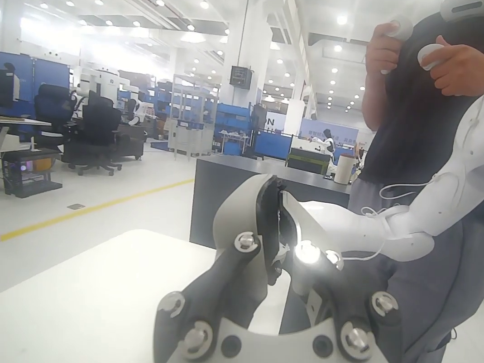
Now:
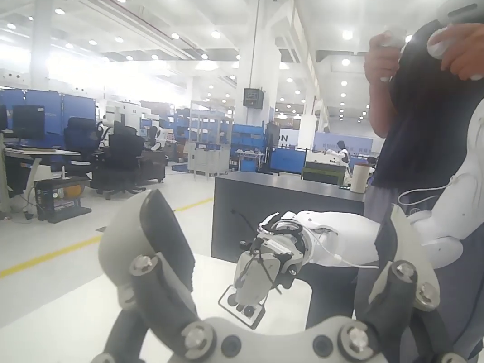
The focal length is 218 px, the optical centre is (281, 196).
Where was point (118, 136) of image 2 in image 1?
[93, 107]
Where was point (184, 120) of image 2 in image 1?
[165, 95]
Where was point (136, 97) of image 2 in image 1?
[114, 65]
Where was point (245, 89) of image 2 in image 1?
[233, 67]
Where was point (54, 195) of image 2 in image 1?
[22, 168]
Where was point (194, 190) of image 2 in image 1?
[174, 170]
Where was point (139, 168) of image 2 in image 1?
[115, 143]
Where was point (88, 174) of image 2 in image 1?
[60, 146]
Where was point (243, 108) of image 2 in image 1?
[229, 87]
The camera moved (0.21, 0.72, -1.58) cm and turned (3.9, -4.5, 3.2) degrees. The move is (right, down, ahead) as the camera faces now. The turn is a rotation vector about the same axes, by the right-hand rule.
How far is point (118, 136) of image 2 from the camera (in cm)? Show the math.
In image 1: (93, 107)
Lens distortion: too large to triangulate
Depth ≈ 346.7 cm
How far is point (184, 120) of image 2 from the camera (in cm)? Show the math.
In image 1: (165, 95)
Lens distortion: small
Without the rotation = (165, 95) rotated by (-3.9, 4.5, -3.2) degrees = (184, 122)
Disparity in y = 122 − 120 = 2 px, too small to triangulate
Depth ≈ 669.0 cm
